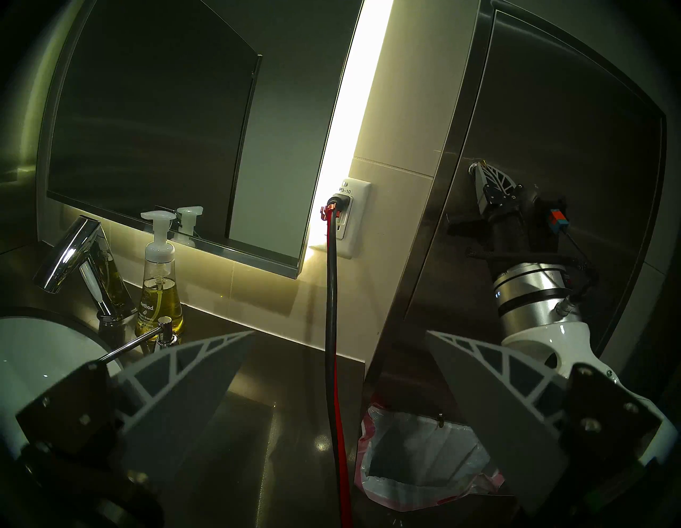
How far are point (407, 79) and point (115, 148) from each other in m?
0.48

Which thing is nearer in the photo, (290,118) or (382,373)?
(290,118)

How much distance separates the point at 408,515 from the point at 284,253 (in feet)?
1.62

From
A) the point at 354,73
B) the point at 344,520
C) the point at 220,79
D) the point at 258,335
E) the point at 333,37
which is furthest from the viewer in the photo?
the point at 258,335

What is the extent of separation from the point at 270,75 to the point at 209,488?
48.6 centimetres

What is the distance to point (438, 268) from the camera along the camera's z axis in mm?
399

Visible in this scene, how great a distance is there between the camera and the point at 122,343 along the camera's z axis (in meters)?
0.36

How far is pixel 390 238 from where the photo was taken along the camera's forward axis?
399 mm

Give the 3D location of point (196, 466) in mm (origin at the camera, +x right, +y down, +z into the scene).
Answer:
(-155, 219, 240)

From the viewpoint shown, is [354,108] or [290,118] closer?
[290,118]

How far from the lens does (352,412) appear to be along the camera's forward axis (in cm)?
36.3

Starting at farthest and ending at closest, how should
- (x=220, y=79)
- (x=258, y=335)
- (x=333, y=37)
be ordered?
1. (x=258, y=335)
2. (x=220, y=79)
3. (x=333, y=37)

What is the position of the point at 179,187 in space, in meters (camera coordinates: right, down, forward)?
(-0.243, -0.118, 0.368)

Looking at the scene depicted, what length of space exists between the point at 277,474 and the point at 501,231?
36.1 cm

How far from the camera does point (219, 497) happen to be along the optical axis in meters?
0.22

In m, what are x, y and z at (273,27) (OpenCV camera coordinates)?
(-0.087, -0.310, 0.286)

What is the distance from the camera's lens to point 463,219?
286 mm

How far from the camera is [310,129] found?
31.9 cm

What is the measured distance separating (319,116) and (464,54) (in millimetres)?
229

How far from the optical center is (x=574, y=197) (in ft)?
1.10

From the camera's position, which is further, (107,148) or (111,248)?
(111,248)

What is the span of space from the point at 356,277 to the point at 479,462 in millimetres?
592

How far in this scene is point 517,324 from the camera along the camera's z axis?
0.22m
